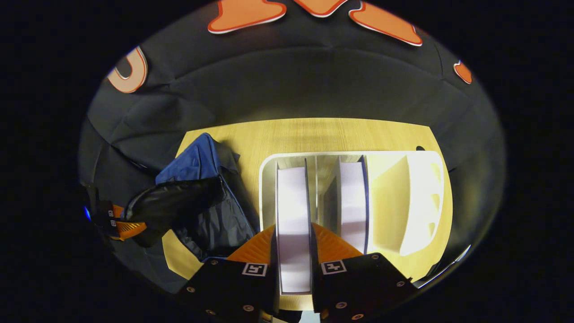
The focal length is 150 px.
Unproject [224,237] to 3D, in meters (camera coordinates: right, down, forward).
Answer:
(-0.168, 0.216, 0.309)

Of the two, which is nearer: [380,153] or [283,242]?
[283,242]

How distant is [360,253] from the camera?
75 millimetres

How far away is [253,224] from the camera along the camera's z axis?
0.316 meters

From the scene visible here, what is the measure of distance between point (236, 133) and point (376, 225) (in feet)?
1.772

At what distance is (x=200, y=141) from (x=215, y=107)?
0.114 meters

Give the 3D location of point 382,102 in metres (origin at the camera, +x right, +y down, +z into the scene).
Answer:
(0.270, -0.203, 0.309)

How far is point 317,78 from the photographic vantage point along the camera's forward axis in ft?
0.827

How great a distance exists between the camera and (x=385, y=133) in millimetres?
403

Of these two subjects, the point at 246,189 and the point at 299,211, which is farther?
the point at 246,189

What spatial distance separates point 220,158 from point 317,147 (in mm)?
270

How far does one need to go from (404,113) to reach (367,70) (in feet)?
0.878

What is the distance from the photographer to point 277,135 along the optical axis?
44.3 cm

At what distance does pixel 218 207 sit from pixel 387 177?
0.411 metres

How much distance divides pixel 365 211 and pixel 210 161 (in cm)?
33.9

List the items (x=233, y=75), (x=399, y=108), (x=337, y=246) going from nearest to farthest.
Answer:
(x=337, y=246) → (x=233, y=75) → (x=399, y=108)

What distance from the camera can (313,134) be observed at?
17.00 inches

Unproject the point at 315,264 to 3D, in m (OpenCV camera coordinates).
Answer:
(0.018, 0.074, 0.074)

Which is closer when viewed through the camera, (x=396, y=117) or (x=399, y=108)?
(x=399, y=108)

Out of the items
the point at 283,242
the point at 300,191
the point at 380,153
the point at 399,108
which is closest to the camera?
the point at 283,242

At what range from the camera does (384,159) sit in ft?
0.677

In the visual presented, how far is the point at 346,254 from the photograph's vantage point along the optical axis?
0.076 m

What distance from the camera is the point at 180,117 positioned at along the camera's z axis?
0.352 metres
